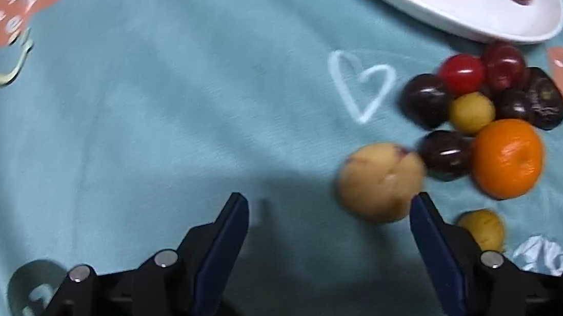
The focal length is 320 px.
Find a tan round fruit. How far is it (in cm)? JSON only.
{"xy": [378, 180], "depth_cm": 13.6}
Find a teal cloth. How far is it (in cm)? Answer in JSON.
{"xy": [175, 83], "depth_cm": 17.0}
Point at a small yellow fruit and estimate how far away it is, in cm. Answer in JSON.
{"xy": [471, 111], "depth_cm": 17.0}
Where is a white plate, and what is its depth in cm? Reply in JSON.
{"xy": [480, 12], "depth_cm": 23.9}
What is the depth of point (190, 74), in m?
0.175
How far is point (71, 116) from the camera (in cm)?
14.7
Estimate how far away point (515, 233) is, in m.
0.155
